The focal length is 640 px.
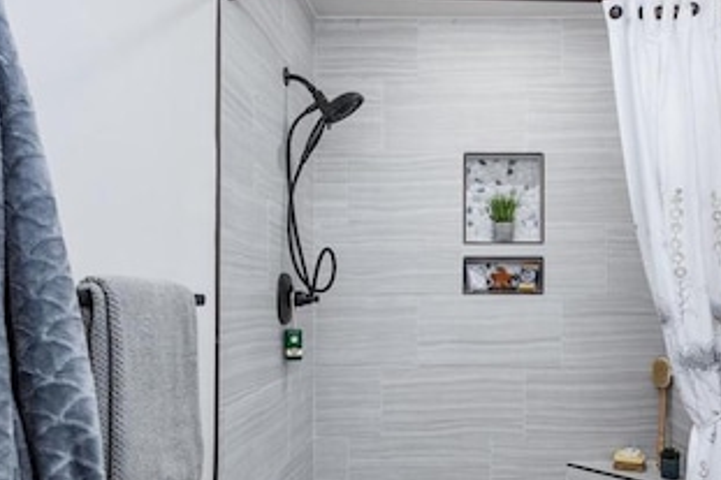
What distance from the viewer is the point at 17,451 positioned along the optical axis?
714 mm

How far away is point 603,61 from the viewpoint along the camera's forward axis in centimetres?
265

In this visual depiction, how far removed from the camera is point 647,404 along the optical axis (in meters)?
2.44

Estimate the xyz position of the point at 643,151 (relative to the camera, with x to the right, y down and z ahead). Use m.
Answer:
(0.76, -0.23, 1.64)

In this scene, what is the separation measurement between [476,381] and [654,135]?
1301 millimetres

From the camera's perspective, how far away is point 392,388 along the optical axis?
2.61m

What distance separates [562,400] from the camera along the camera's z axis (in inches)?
98.1

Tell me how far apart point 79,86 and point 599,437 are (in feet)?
7.20

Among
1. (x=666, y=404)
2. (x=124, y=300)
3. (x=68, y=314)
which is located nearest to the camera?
(x=68, y=314)

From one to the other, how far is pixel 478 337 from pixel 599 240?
2.12 feet

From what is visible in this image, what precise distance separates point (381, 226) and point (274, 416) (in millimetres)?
932

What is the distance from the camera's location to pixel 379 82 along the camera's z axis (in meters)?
2.78

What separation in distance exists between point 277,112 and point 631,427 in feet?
6.04

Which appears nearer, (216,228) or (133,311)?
(133,311)

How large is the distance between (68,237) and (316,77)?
188 centimetres

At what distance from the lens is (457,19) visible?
2755mm

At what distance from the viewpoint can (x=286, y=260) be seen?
242cm

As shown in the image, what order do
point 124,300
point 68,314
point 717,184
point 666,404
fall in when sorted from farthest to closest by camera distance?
point 666,404 → point 717,184 → point 124,300 → point 68,314

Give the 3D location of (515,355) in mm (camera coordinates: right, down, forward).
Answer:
(654, 487, 2550)

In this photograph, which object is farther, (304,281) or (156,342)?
(304,281)

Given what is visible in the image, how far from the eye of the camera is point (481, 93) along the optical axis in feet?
8.88

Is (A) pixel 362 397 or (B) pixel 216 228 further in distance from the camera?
(A) pixel 362 397

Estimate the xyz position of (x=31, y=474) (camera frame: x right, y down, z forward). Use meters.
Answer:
(-0.36, 0.27, 0.75)
